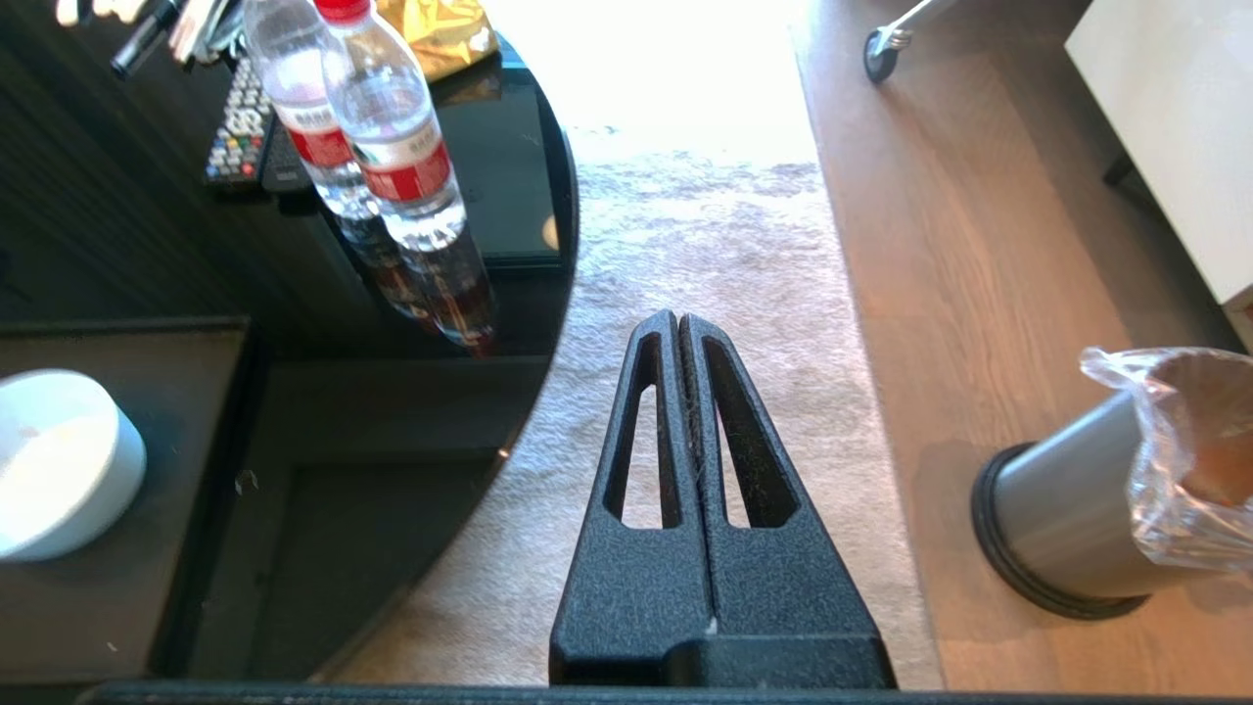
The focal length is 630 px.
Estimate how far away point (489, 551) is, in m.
0.816
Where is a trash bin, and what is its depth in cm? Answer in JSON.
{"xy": [1077, 519], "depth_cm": 72.5}
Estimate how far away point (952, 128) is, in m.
1.209
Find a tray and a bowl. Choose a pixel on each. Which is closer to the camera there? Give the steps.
Tray: pixel (118, 598), depth ≈ 37.8 cm
Bowl: pixel (58, 466), depth ≈ 42.2 cm
Compare the depths: 37.8 < 42.2
Closer to the camera: tray
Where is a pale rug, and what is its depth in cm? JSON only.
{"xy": [705, 255], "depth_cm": 106.4}
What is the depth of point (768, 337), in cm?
97.9
